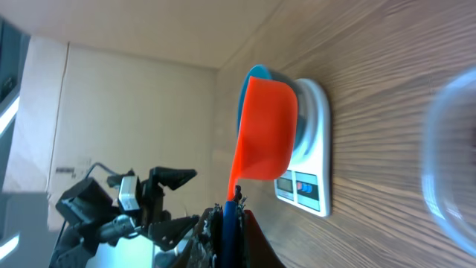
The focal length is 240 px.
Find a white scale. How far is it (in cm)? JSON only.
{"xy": [301, 186], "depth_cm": 40.0}
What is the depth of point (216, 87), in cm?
117.1
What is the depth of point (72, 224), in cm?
42.1
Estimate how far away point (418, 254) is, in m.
0.234
